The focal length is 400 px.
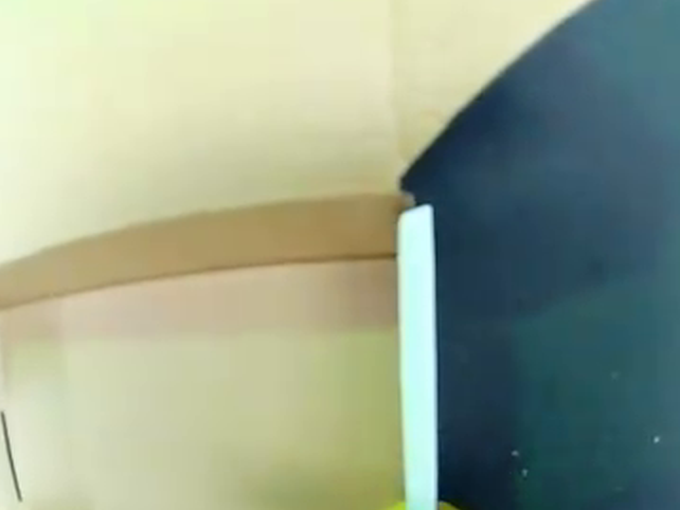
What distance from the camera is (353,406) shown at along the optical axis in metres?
0.098

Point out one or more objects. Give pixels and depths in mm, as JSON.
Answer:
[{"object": "box", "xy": [203, 416], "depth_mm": 106}]

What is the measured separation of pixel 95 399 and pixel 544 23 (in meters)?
0.208

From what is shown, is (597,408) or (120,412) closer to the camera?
(597,408)

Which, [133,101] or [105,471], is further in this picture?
[133,101]

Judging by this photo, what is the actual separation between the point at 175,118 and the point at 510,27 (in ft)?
0.386

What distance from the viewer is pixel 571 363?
0.094 meters

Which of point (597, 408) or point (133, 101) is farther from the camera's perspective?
point (133, 101)

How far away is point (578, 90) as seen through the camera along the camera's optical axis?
0.362ft

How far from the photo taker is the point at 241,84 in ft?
0.389

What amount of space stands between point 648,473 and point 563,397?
1.69 inches

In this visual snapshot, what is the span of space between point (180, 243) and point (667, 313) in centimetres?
14.8

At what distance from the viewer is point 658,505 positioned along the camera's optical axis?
7.7 cm

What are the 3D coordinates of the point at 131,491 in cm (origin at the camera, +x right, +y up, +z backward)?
(-7.8, -7.4, -10.7)

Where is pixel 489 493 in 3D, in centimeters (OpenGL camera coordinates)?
(4.1, -6.6, -9.0)

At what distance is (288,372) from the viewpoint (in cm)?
10.3

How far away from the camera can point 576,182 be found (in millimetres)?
104

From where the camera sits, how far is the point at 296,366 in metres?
0.103
